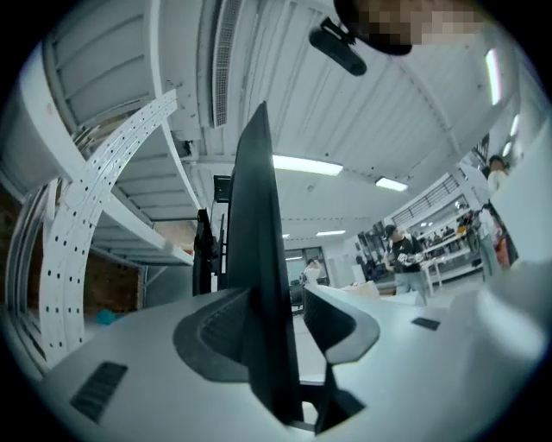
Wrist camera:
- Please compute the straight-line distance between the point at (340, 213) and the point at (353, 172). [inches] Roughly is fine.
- Estimated: 70 inches.
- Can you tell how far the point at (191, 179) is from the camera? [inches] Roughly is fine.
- Its depth is about 56 inches.
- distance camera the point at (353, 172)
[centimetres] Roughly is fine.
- Depth: 221 centimetres.
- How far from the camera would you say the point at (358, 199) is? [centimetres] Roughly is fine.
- Roughly 317 centimetres.
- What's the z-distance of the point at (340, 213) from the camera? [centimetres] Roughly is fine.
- About 377 centimetres from the camera.
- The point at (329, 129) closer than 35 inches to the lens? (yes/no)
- No
